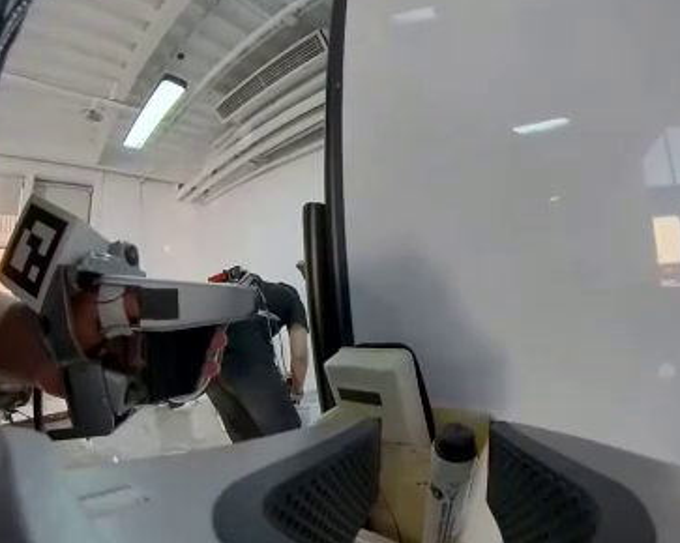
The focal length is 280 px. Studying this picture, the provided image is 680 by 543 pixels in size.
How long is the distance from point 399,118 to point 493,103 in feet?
0.252

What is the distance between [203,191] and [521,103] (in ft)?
15.426

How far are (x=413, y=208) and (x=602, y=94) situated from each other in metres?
0.159

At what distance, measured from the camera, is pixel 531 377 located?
14.7cm

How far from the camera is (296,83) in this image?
2.231m

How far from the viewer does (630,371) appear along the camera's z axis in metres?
0.104

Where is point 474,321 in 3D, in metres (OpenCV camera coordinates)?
(0.090, 0.034, 0.174)

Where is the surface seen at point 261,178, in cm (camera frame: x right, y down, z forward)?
(-102.7, -116.1, 367.0)

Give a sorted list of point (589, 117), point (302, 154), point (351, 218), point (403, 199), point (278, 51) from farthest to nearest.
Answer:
1. point (302, 154)
2. point (278, 51)
3. point (351, 218)
4. point (403, 199)
5. point (589, 117)

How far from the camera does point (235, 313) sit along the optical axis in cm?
20.1

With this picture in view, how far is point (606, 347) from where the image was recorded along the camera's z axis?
0.116 meters

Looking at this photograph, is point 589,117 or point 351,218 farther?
point 351,218

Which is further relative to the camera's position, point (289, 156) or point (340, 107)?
point (289, 156)

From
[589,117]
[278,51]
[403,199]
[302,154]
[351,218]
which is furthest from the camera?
[302,154]

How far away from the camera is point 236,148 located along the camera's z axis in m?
3.117

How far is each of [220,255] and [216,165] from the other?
127.4 centimetres

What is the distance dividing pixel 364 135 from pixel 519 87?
132mm

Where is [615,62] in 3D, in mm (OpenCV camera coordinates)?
(169, -151, 106)

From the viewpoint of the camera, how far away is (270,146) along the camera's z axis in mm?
3017

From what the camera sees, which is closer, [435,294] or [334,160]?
[435,294]

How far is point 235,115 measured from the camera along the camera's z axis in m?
2.617

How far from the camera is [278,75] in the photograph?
2.124 meters

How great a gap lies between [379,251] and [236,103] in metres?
2.909
